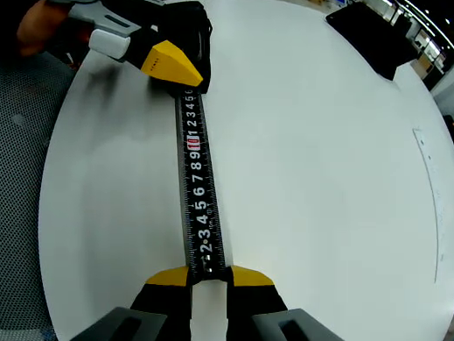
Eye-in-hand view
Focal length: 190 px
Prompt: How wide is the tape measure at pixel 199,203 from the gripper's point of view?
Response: It measures about 2.2 centimeters.

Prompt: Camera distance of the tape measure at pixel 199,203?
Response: It's roughly 12.0 centimeters from the lens.

